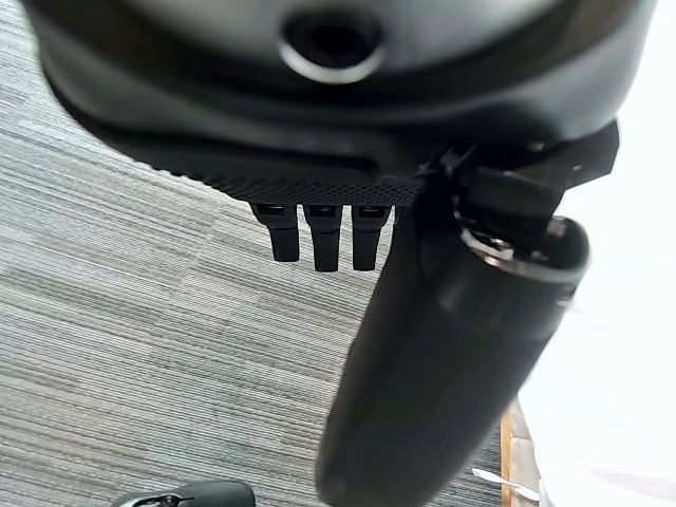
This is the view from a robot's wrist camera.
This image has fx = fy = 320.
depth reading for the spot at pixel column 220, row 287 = 65 cm
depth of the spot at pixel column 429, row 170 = 6 cm
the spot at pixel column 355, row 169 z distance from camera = 6 cm
